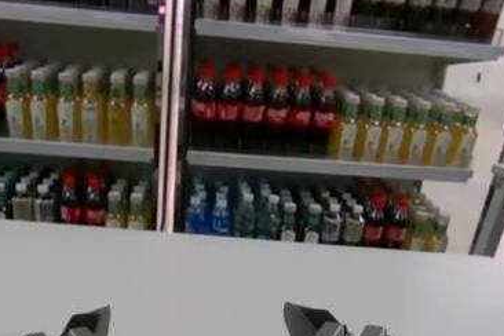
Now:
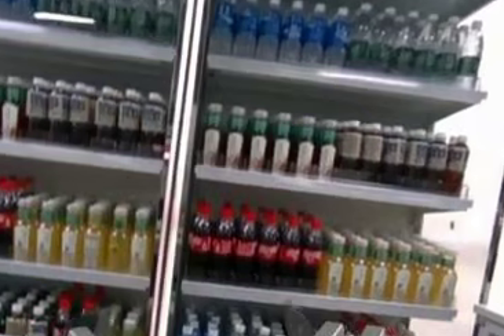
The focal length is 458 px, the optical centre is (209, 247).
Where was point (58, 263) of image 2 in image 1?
[57, 138]
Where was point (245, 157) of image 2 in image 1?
[251, 6]
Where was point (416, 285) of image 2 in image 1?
[433, 146]
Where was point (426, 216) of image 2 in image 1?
[450, 68]
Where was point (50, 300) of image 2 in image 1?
[54, 178]
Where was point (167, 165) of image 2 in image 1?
[163, 21]
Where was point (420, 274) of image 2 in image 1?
[438, 134]
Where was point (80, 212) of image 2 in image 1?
[73, 81]
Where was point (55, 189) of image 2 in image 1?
[44, 55]
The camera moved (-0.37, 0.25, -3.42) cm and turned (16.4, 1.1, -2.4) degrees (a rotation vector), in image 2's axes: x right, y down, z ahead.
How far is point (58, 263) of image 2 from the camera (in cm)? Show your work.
Match in image 1: (57, 138)
Lens distortion: small
Without the rotation = (57, 138) rotated by (-16.4, -1.1, 2.4) degrees = (53, 265)
Parallax in x = 53 - 58 = -5 px, too small to triangulate
Depth ≈ 141.8 cm
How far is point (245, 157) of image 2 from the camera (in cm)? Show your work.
Match in image 1: (251, 6)
Lens distortion: small
Without the rotation = (251, 6) rotated by (-16.4, -1.1, 2.4) degrees = (245, 157)
Parallax in x = 245 - 245 = 0 px, too small to triangulate
Depth ≈ 144.2 cm
